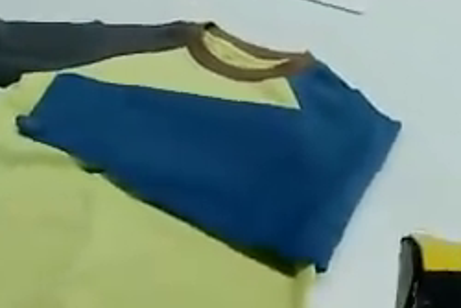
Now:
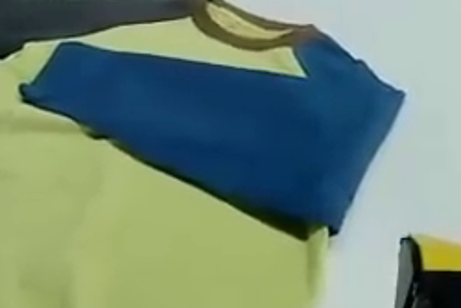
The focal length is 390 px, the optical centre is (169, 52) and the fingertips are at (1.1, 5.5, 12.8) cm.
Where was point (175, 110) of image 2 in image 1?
[167, 145]
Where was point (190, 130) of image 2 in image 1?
[182, 164]
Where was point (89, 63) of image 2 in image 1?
[84, 95]
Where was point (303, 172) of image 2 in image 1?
[292, 207]
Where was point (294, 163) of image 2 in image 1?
[284, 198]
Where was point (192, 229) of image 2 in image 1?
[181, 265]
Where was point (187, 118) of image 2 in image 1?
[179, 153]
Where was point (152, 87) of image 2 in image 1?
[145, 120]
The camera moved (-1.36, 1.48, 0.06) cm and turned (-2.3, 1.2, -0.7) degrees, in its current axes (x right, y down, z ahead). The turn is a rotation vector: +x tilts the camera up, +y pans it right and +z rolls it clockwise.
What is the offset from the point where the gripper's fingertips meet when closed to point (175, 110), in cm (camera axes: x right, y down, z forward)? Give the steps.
In image 1: (167, 145)
Lens distortion: small
With the camera's turn undone = (167, 145) rotated by (2.3, -1.2, 0.7) degrees = (158, 129)
Disparity in y = 129 - 110 = 19 px
Pixels from centre = 129 - 52 = 77 px
Depth = (focal length * move down - pixels from centre * move ahead) / disparity = (390 * 1.48 - 77 * 0.06) / 19 = (577.2 - 4.62) / 19 = 572.58 / 19 = 30.1 cm
Right of the camera = (x - centre x) * depth / focal length = (175 - 169) * 30.1 / 390 = 0.5 cm
Down from the camera = (y - centre y) * depth / focal length = (110 - 52) * 30.1 / 390 = 4.5 cm
Offset = (right, down, depth) - fingertips = (0.5, 4.5, 30.1) - (1.1, 5.5, 12.8) = (-0.6, -1.0, 17.3) cm
Would closing now pinch that exact spot? no
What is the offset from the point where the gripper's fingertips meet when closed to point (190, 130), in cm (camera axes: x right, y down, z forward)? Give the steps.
In image 1: (182, 164)
Lens distortion: small
With the camera's turn undone = (182, 164) rotated by (2.3, -1.2, 0.7) degrees = (172, 147)
Disparity in x = 172 - 190 = -18 px
Pixels from centre = 172 - 169 = 3 px
Depth = (focal length * move right - pixels from centre * move ahead) / disparity = (390 * (-1.36) - 3 * 0.06) / (-18) = (-530.4 - 0.18) / (-18) = -530.58 / (-18) = 29.5 cm
Right of the camera = (x - centre x) * depth / focal length = (190 - 169) * 29.5 / 390 = 1.6 cm
Down from the camera = (y - centre y) * depth / focal length = (130 - 52) * 29.5 / 390 = 5.9 cm
Offset = (right, down, depth) - fingertips = (1.6, 5.9, 29.5) - (1.1, 5.5, 12.8) = (0.5, 0.4, 16.7) cm
Would closing now pinch that exact spot? no
